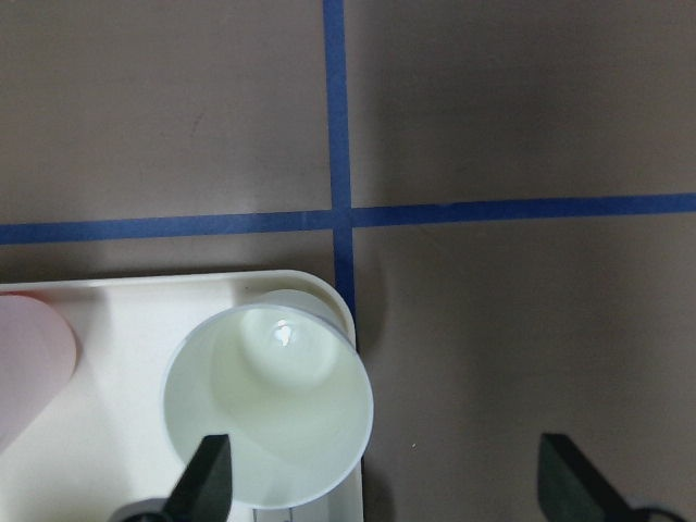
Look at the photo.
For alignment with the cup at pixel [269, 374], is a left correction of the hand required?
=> Yes.
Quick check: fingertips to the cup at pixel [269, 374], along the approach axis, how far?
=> About 9.4 centimeters.
